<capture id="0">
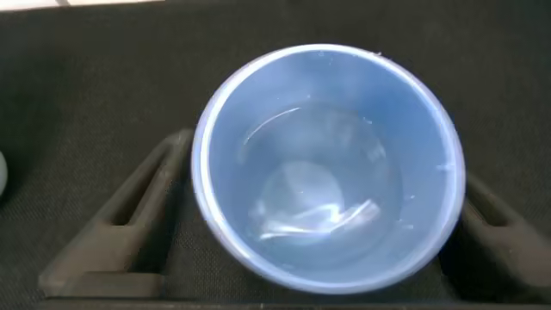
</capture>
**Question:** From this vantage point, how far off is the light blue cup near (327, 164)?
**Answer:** 11.2 cm

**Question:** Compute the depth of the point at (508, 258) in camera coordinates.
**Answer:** 6.8 cm

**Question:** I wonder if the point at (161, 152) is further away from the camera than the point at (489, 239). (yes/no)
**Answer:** Yes

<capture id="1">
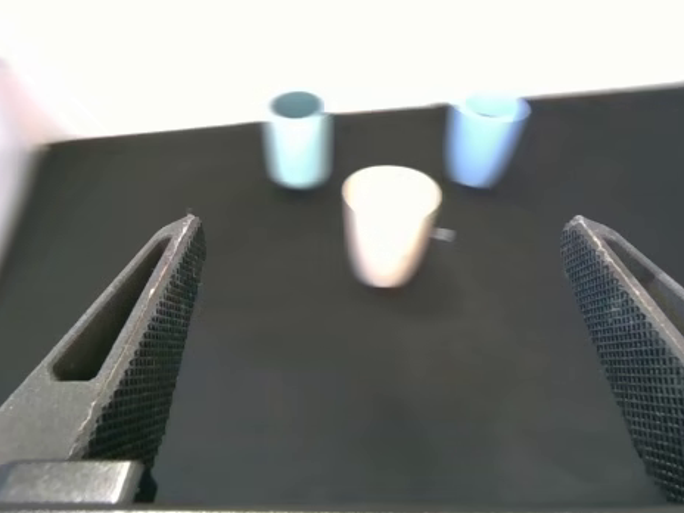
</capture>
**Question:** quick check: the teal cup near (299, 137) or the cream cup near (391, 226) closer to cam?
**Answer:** The cream cup

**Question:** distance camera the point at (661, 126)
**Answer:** 73.2 cm

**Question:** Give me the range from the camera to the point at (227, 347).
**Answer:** 42.8 cm

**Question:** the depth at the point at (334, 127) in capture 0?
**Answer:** 10.7 cm

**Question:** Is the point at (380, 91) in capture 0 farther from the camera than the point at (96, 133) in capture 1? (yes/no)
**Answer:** No

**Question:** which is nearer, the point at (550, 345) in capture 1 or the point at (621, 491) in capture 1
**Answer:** The point at (621, 491) in capture 1

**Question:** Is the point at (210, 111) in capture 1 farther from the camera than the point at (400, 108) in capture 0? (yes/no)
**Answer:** Yes

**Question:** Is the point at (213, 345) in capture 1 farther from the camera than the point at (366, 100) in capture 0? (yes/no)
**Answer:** Yes

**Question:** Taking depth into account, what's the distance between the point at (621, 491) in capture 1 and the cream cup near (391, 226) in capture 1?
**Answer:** 26.2 cm

